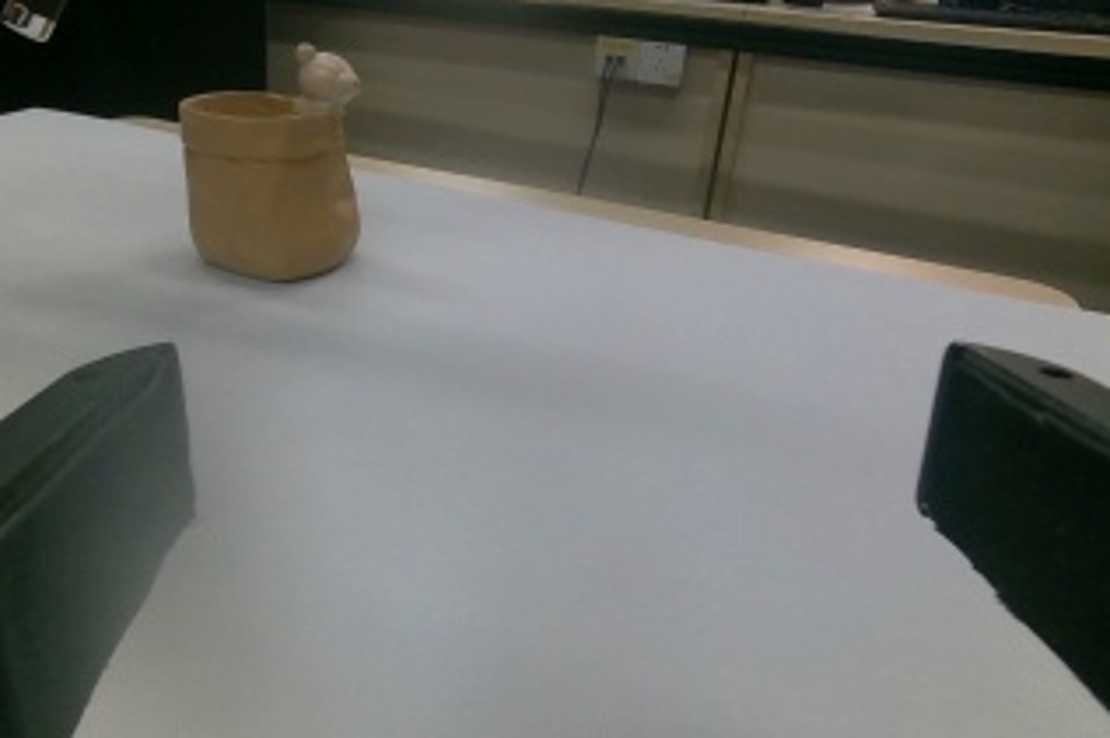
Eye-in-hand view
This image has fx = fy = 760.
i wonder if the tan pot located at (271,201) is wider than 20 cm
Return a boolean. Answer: False
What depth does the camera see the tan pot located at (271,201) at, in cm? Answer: It's roughly 35.1 cm from the lens.
